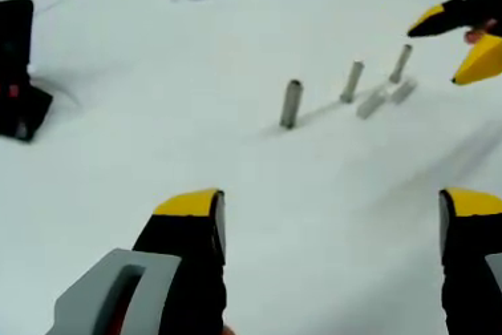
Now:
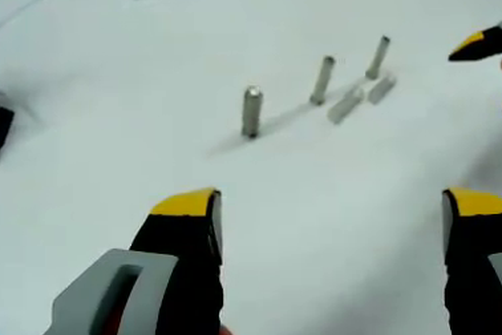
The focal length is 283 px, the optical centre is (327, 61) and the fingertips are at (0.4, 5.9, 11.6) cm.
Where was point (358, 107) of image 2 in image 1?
[382, 106]
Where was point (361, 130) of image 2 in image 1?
[386, 128]
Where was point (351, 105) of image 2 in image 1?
[376, 104]
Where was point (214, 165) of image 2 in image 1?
[252, 152]
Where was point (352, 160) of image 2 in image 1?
[378, 152]
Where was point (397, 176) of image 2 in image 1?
[417, 169]
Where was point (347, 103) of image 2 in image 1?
[373, 102]
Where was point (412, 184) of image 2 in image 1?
[430, 182]
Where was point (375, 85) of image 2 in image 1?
[397, 88]
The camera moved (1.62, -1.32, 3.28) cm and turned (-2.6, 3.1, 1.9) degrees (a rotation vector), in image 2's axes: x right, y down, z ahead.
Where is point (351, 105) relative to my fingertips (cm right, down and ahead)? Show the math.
In image 1: (376, 104)
Lens distortion: small
Corrected for the turn = (376, 104) rotated by (2.6, -3.1, -1.9) degrees = (361, 89)
Parallax in y = 89 - 105 = -16 px
Pixels from centre = 89 - 61 = 28 px
Depth = (focal length * move down - pixels from centre * move ahead) / parallax = (283 * (-1.32) - 28 * 3.28) / (-16) = (-373.56 - 91.84) / (-16) = -465.4 / (-16) = 29.1 cm
Right of the camera = (x - centre x) * depth / focal length = (351 - 327) * 29.1 / 283 = 2.5 cm
Down from the camera = (y - centre y) * depth / focal length = (105 - 61) * 29.1 / 283 = 4.5 cm
From the fingertips = (right, down, depth) - fingertips = (2.5, 4.5, 29.1) - (0.4, 5.9, 11.6) = (2.1, -1.4, 17.5) cm
Between the fingers? no
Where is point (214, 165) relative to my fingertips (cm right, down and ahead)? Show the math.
In image 1: (252, 152)
Lens distortion: too large to triangulate
Depth by eye ~ 21.3 cm
Right of the camera ~ -9.5 cm
Down from the camera ~ 8.8 cm
From the fingertips = (right, down, depth) - fingertips = (-9.5, 8.8, 21.3) - (0.4, 5.9, 11.6) = (-9.9, 2.9, 9.7) cm
Between the fingers? no
